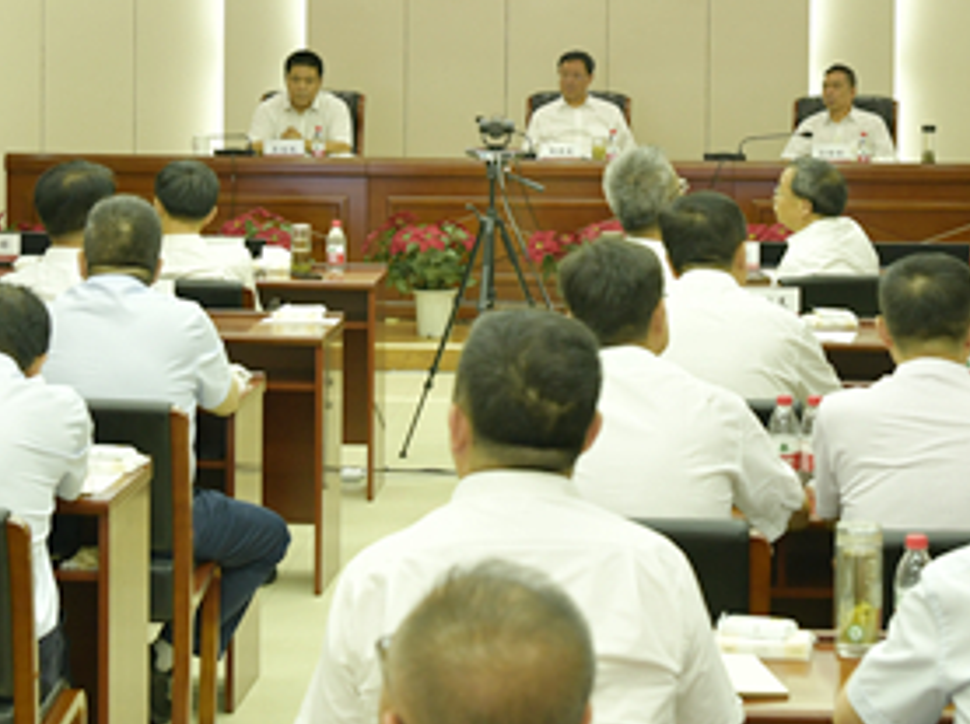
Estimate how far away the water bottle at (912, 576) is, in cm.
429.0
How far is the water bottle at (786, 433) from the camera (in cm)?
554.4
